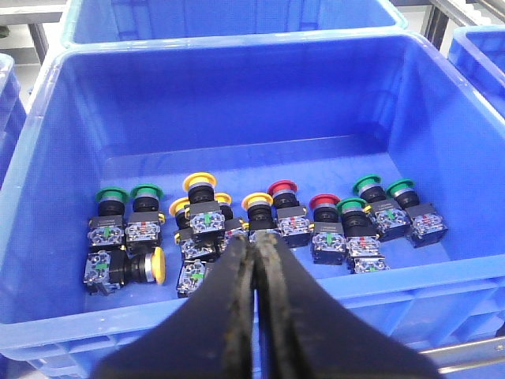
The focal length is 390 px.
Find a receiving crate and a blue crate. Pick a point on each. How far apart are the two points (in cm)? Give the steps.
Receiving crate: pixel (13, 114), depth ≈ 39.6 cm
Blue crate: pixel (93, 21), depth ≈ 56.0 cm
Offset in the image plane ≈ 15.8 cm
Depth offset = 56.0 - 39.6 = 16.4 cm
Distance = sqrt(offset in the image plane^2 + depth offset^2) = sqrt(15.8^2 + 16.4^2) = 22.8 cm
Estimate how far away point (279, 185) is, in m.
0.474
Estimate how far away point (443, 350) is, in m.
0.357
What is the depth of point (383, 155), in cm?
55.2
